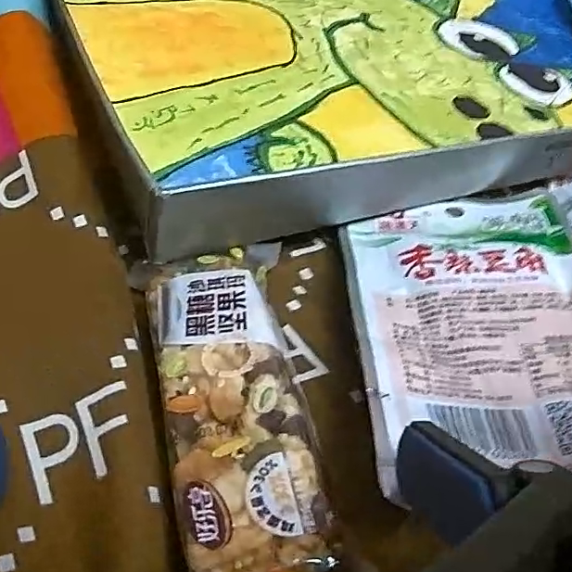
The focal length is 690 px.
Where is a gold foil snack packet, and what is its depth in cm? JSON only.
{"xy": [255, 521], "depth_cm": 15.2}
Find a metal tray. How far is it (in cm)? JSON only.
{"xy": [184, 220], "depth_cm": 22.2}
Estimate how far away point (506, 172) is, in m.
0.271
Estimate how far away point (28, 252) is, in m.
0.225
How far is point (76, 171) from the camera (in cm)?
24.3
